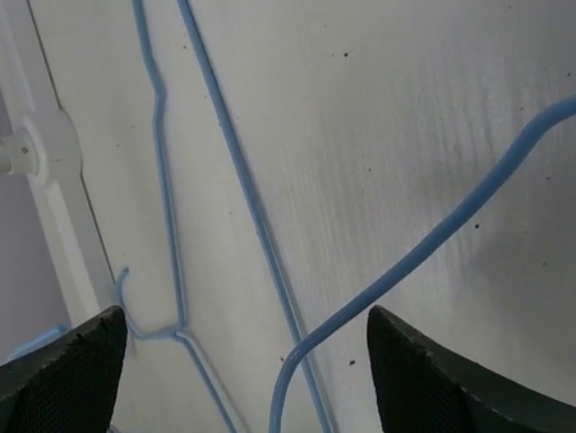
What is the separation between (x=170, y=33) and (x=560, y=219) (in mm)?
189

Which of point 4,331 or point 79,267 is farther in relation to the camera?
point 4,331

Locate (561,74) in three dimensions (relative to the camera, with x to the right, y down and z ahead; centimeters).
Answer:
(6.5, -3.4, 12.5)

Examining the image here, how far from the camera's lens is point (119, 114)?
0.306m

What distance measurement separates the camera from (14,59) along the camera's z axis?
0.372m

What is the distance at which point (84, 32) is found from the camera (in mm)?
311

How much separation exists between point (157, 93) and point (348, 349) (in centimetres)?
15.9

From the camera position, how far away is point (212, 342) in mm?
296

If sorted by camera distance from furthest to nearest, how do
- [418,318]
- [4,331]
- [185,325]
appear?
[4,331]
[185,325]
[418,318]

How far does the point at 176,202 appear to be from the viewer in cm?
28.2

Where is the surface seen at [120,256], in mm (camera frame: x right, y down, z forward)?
(-126, 30, 368)

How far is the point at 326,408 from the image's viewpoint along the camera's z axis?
0.230 metres

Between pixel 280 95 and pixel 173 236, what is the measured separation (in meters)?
0.130

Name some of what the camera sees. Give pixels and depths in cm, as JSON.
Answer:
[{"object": "curved blue hook", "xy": [400, 268], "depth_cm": 17.7}]

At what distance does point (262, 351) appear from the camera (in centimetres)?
25.7

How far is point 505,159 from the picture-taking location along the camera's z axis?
0.460ft

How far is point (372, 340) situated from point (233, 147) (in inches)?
4.59

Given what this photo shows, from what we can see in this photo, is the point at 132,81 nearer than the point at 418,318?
No
